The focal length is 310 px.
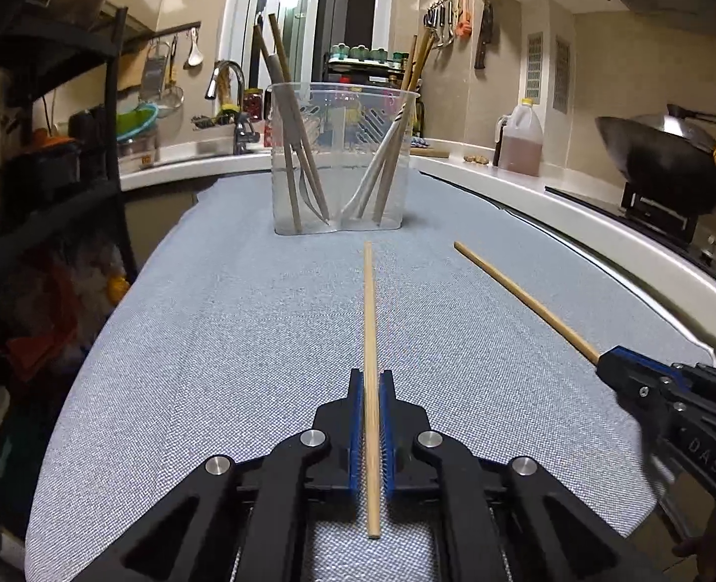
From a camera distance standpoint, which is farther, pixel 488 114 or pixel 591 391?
pixel 488 114

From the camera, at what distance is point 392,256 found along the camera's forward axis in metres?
0.266

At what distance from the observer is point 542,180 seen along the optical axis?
2.243ft

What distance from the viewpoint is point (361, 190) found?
1.025 ft

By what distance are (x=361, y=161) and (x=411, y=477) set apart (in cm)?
29.4

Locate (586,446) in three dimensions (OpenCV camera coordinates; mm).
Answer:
(101, 68, 94)

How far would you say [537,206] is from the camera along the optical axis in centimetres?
37.9

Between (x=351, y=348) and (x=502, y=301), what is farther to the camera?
(x=502, y=301)

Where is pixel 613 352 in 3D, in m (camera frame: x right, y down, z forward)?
(0.144, 0.033, 0.126)

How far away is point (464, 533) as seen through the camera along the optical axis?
0.044m

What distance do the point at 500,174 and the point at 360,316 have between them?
0.578m

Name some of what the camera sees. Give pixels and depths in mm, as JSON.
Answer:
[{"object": "pale chopstick", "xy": [368, 317], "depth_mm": 179}, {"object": "grey cloth", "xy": [198, 327], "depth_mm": 162}]

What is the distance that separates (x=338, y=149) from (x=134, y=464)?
0.981ft

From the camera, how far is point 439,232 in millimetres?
329

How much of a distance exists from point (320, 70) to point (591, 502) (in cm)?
152.4

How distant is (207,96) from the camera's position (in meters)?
0.739

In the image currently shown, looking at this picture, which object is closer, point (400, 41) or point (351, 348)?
point (351, 348)

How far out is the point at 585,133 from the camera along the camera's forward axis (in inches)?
28.20
